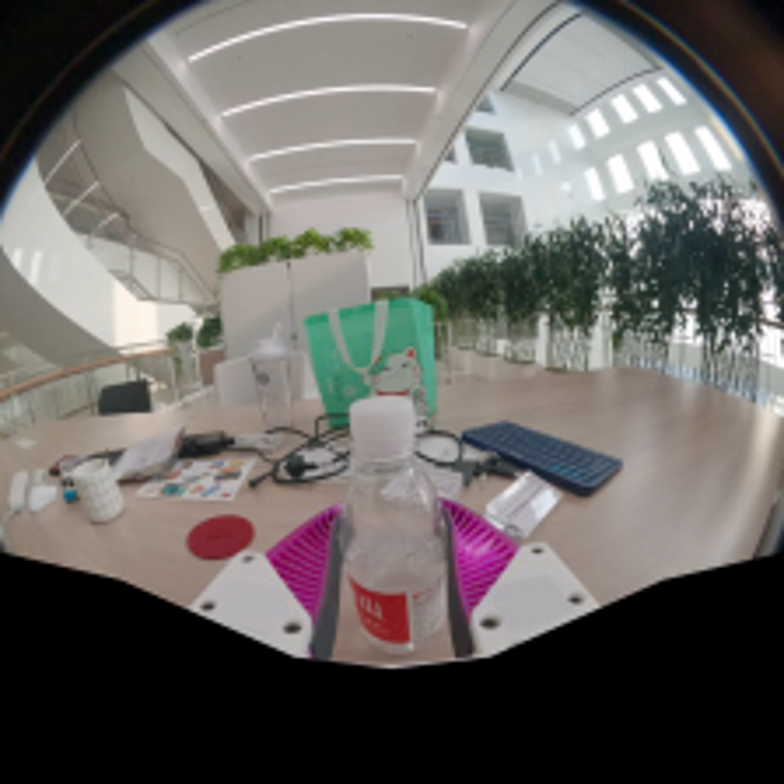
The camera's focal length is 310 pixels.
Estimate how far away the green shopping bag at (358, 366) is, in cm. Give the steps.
True size: about 23.8 cm
Opposite edges: (315, 369), (431, 362)
Apparent size = sqrt((431 - 315)^2 + (369 - 362)^2) = 116 px
Depth = focal length * true size / apparent size = 310 * 23.8 / 116 = 63.6 cm
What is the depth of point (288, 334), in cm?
278.2
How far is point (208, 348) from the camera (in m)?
2.79
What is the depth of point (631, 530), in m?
0.22
